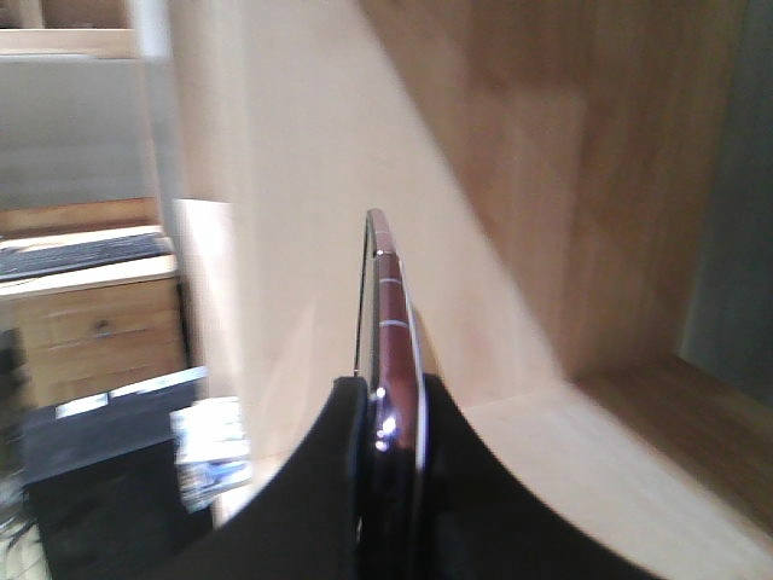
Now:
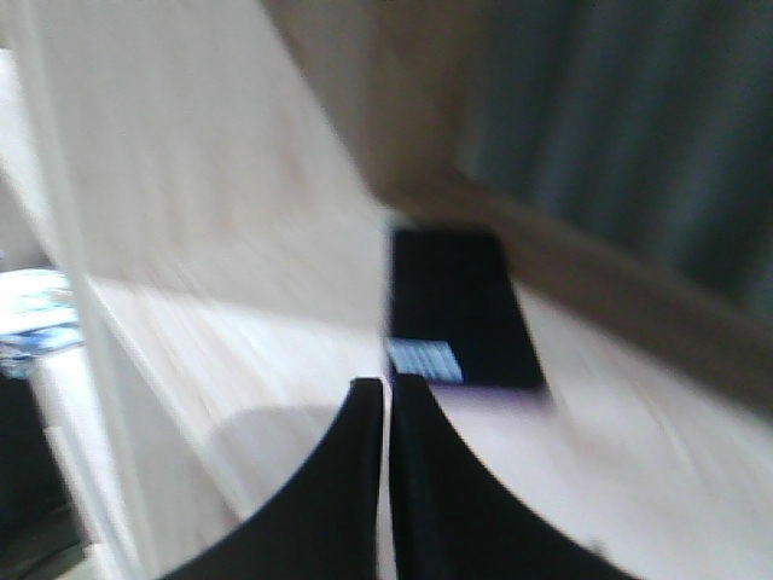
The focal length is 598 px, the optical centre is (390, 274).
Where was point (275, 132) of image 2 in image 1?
[458, 309]
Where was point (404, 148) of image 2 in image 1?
[608, 323]
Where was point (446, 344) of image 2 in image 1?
out of view
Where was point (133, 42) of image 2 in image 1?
[318, 227]
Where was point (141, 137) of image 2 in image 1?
[317, 318]
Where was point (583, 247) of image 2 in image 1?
out of view
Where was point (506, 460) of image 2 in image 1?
out of view
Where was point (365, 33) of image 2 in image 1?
[566, 203]
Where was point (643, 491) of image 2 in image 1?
out of view
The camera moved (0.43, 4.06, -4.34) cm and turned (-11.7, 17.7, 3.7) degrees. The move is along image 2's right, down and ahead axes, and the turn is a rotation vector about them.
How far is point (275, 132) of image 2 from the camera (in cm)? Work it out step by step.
In image 1: (458, 309)
Lens distortion: small
Without the rotation = (458, 309) rotated by (11.7, -17.7, -3.7) degrees = (269, 187)
Shift in y = 187 - 132 = 55 px
Pixels from centre = 187 - 274 = -87 px
Depth = (focal length * move down - pixels from centre * move ahead) / shift = (598 * 4.06 - (-87) * (-4.34)) / 55 = (2427.88 - 377.58) / 55 = 2050.3 / 55 = 37.3 cm
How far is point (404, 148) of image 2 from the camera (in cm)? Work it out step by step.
In image 1: (608, 323)
Lens distortion: small
Without the rotation = (608, 323) rotated by (11.7, -17.7, -3.7) degrees = (413, 193)
Shift in y = 193 - 148 = 45 px
Pixels from centre = 193 - 274 = -81 px
Depth = (focal length * move down - pixels from centre * move ahead) / shift = (598 * 4.06 - (-81) * (-4.34)) / 45 = (2427.88 - 351.54) / 45 = 2076.34 / 45 = 46.1 cm
